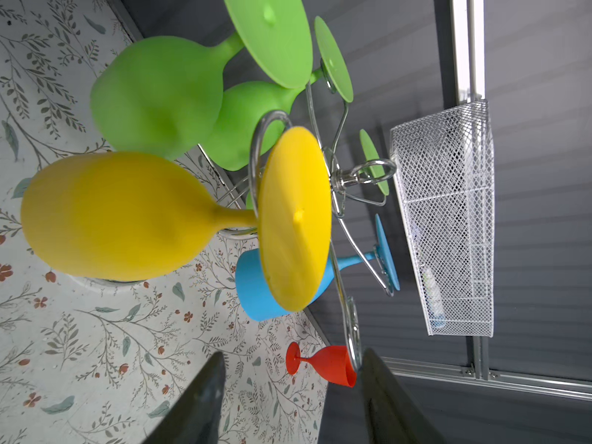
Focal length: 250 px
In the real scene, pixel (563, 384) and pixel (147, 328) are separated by 39 inches, point to point.
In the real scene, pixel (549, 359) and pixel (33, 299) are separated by 41 inches, point to point.
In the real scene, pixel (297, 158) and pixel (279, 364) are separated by 25 inches, point to point.
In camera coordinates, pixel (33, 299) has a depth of 11 inches.
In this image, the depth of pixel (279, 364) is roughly 25 inches.
